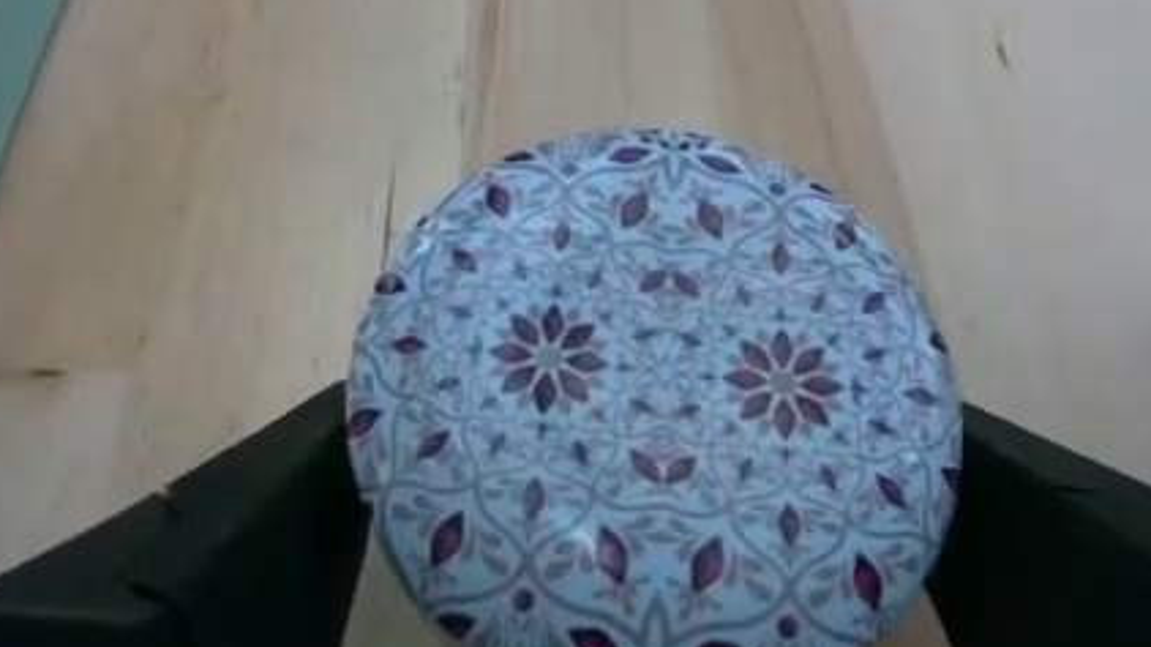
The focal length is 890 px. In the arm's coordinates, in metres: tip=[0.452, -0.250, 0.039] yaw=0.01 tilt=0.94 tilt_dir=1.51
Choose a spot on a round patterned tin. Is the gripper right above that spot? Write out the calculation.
Round patterned tin: at (650, 416)
Where the gripper would land: (637, 422)
Offset right in the image ≈ -0.003 m
Offset up in the image ≈ -0.011 m
Image right, in the arm's axes = (cos(yaw), sin(yaw)) = (cos(0.01), sin(0.01)) = (1.000, 0.010)
Image up, in the arm's axes = (-sin(yaw), cos(yaw)) = (-0.010, 1.000)
Move = offset right · image right + offset up · image up = -0.003 · (1.000, 0.010) + (-0.011) · (-0.010, 1.000) = (-0.003, -0.011) m
Target = tip + move = (0.452, -0.250) + (-0.003, -0.011) = (0.449, -0.261) m
Length of the move = √((-0.003)² + (-0.011)²) = 0.011 m
Lined up (within 0.02 m)? 0.011 < 0.02, so yes
